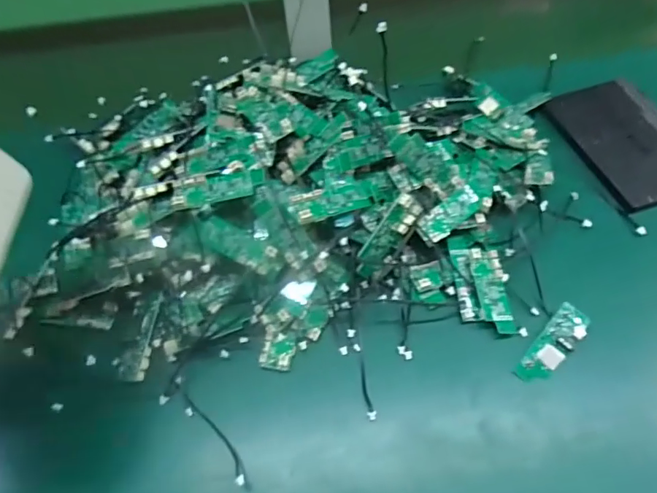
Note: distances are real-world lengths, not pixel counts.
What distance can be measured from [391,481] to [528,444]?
0.096m

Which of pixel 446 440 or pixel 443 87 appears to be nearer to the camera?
pixel 446 440

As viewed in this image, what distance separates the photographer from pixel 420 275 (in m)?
0.398

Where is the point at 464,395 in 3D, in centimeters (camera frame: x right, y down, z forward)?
(9.8, 10.8, 35.6)

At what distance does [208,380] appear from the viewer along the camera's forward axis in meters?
0.370

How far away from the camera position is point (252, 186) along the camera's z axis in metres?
0.372

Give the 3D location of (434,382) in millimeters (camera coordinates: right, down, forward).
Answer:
(78, 100, 363)

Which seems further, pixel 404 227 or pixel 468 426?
pixel 404 227

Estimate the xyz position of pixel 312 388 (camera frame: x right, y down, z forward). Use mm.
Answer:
(-12, 106, 366)

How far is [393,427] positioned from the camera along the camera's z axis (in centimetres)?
34.6

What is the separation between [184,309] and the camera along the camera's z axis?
388mm

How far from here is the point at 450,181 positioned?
39.8 centimetres

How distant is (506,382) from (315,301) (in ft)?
0.502

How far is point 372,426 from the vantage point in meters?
0.347

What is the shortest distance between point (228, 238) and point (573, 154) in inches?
13.21

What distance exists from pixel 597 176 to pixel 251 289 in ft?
1.079

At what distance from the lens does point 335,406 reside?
1.169 ft

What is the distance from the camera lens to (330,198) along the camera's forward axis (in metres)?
0.378

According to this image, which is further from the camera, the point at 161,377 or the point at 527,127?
the point at 527,127

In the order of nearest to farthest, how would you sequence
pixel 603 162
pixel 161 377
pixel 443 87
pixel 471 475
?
pixel 471 475
pixel 161 377
pixel 603 162
pixel 443 87

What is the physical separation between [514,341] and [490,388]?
0.139 ft

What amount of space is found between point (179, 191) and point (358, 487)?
24.8 centimetres

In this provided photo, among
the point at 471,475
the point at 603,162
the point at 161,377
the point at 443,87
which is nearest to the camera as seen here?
the point at 471,475
